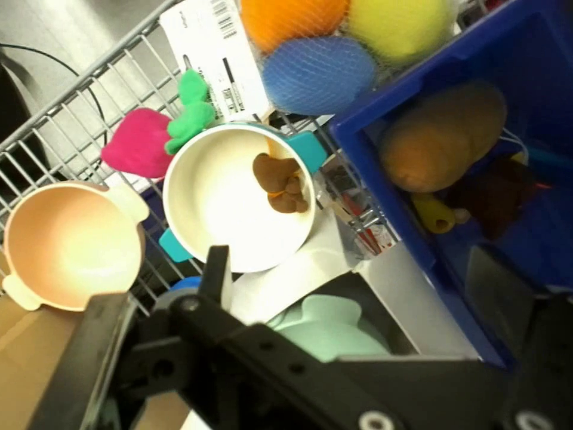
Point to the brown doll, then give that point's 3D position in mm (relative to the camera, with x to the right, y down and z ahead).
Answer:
[443, 138], at (100, -49, 282)

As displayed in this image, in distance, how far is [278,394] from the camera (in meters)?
0.079

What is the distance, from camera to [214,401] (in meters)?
0.101

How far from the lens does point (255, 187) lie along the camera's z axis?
1.306 feet

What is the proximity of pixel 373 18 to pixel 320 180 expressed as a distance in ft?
0.417

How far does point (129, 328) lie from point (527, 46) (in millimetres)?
269

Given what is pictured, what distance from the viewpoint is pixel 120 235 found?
402 mm

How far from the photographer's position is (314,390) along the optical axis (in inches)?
3.02

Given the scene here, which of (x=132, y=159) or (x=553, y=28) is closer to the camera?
(x=553, y=28)

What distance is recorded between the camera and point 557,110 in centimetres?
28.1

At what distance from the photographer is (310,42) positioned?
321mm

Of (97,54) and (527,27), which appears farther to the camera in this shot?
(97,54)

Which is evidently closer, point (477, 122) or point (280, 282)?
point (477, 122)

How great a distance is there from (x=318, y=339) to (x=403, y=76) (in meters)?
0.161

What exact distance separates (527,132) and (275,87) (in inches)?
7.64

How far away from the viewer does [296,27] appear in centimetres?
32.0

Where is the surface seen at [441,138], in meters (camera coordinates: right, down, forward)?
(0.098, -0.048, 0.281)

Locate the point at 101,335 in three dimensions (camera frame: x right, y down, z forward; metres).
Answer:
(-0.042, 0.028, 0.098)
